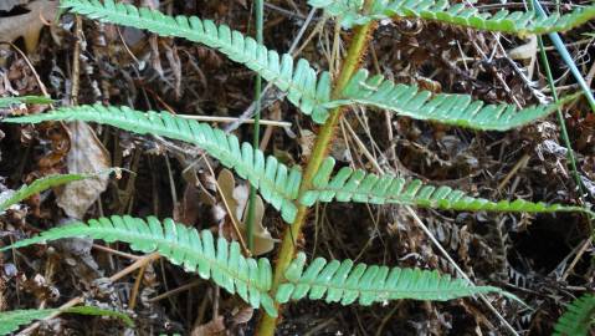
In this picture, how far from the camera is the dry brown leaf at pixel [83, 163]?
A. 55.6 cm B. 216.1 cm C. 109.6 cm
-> A
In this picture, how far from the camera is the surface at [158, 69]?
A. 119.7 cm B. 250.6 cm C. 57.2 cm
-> C
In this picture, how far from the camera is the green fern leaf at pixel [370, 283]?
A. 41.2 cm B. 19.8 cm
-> A
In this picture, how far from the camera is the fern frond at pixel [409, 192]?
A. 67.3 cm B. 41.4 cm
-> B
